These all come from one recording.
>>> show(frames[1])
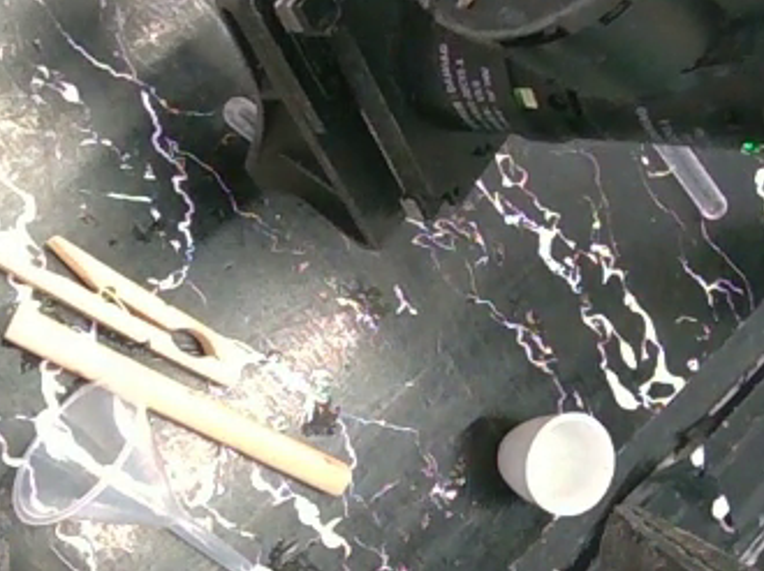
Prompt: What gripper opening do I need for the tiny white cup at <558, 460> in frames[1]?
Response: about 0.051 meters

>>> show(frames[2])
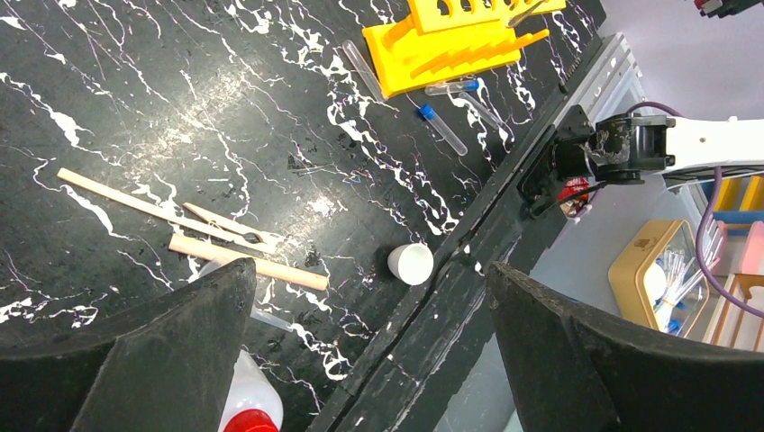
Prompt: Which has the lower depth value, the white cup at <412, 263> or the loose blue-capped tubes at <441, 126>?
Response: the white cup

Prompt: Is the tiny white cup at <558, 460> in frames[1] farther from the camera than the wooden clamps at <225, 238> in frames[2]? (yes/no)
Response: yes

